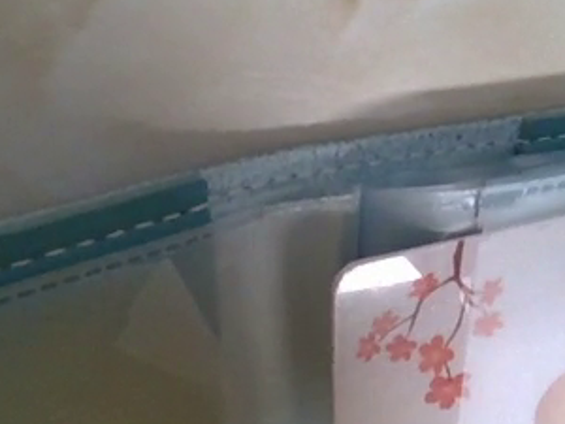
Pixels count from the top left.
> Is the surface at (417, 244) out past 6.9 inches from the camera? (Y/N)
N
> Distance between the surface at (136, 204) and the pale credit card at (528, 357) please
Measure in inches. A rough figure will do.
2
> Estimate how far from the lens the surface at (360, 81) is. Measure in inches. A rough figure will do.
3
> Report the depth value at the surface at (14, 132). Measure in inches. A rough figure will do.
3
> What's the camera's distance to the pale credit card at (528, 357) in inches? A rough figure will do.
4
